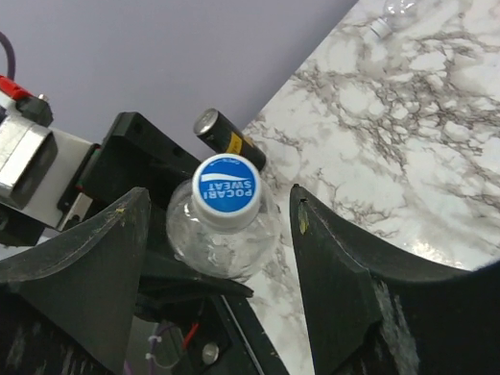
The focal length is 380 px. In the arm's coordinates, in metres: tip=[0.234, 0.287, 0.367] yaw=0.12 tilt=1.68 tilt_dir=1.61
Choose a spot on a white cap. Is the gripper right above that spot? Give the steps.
White cap: pixel (226, 181)
Spot straight below the gripper: below the image
Error right in the image ≈ -0.013 m
Error up in the image ≈ 0.031 m
Image right, in the arm's axes = (cos(yaw), sin(yaw)) = (cos(0.12), sin(0.12)) = (0.993, 0.120)
Image up, in the arm's axes = (-sin(yaw), cos(yaw)) = (-0.120, 0.993)
Move = error right × image right + error up × image up = -0.013 × (0.993, 0.120) + 0.031 × (-0.120, 0.993) = (-0.017, 0.029) m
Goal = tip + move = (0.234, 0.287) + (-0.017, 0.029) = (0.217, 0.316) m
Length of the move = √((-0.017)² + 0.029²) = 0.034 m
Lined up (within 0.02 m)? 0.034 ≥ 0.02, so no
